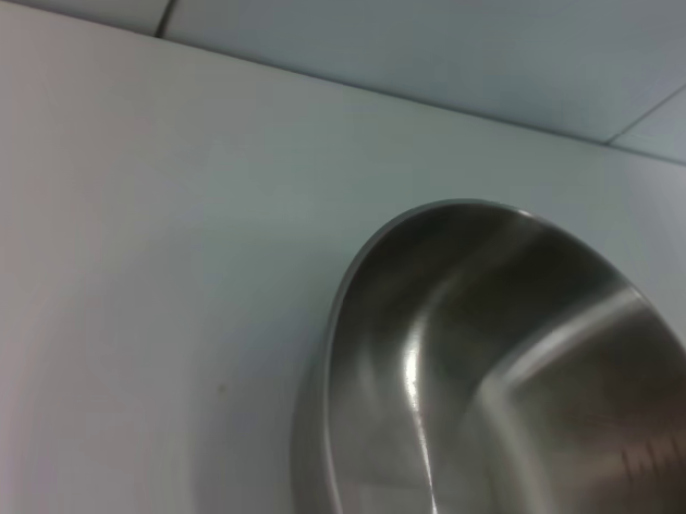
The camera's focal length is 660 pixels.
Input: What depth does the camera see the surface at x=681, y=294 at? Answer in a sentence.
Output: The distance between the lens and the surface at x=681, y=294 is 52.5 centimetres.
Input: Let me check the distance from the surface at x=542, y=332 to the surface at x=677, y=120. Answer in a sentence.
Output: The straight-line distance between the surface at x=542, y=332 and the surface at x=677, y=120 is 33.2 centimetres.
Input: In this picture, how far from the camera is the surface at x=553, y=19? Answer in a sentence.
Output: In camera coordinates, the surface at x=553, y=19 has a depth of 43.1 centimetres.
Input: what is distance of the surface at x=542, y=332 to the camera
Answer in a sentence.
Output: From the viewpoint of this photo, the surface at x=542, y=332 is 34.5 centimetres away.
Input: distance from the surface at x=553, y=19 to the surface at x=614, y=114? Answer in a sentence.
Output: The real-world distance between the surface at x=553, y=19 and the surface at x=614, y=114 is approximately 15.0 centimetres.
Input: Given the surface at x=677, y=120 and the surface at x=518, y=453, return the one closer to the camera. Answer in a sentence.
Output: The nearer to the camera, of the surface at x=677, y=120 and the surface at x=518, y=453, is the surface at x=518, y=453.
